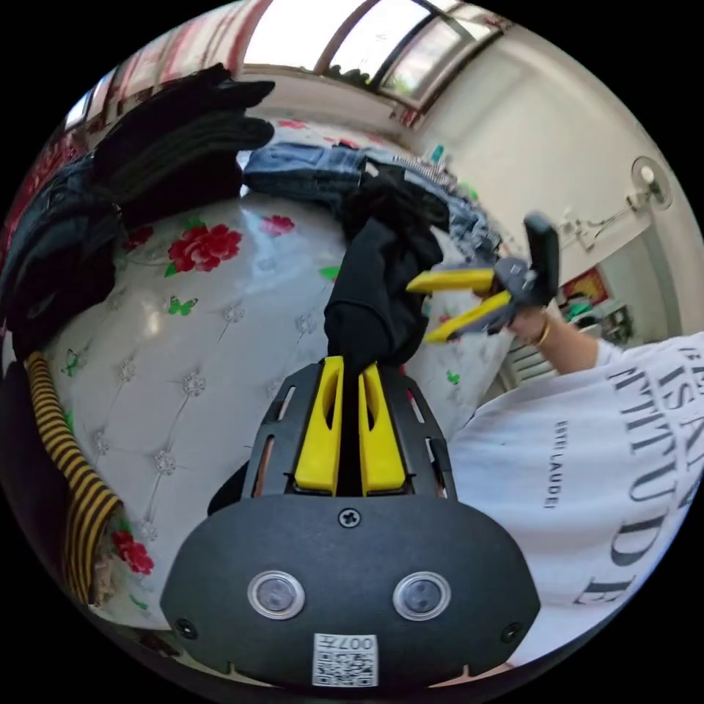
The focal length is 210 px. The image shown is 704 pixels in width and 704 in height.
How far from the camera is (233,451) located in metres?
0.213

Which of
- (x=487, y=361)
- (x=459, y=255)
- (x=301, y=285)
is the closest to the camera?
(x=301, y=285)

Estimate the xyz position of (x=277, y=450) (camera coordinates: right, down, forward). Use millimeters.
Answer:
(-28, 34, 68)

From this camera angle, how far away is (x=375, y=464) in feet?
0.218

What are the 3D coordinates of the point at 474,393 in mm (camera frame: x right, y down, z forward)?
(270, 80, 413)

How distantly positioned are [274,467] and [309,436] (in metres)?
0.018

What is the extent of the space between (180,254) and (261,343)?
0.791 ft

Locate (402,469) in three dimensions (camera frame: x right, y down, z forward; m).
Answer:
(0.017, 0.039, 0.065)

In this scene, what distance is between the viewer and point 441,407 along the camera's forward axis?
35.9 cm

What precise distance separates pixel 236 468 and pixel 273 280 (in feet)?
0.938

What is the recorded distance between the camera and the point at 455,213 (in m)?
0.668

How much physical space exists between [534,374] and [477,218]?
1661mm

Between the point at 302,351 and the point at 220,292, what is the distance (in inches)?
6.45

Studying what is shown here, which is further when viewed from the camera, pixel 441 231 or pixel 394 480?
pixel 441 231

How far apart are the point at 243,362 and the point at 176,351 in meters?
0.102

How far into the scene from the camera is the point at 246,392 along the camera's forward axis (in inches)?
9.65

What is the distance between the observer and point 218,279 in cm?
27.7

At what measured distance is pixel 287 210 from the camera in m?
0.390

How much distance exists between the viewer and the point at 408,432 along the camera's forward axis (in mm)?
78

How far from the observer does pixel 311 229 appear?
39.3 centimetres

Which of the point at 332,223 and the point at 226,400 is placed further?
the point at 332,223

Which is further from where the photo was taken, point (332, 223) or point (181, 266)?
point (332, 223)

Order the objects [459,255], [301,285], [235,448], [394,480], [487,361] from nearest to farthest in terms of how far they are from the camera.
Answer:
[394,480] < [235,448] < [301,285] < [487,361] < [459,255]
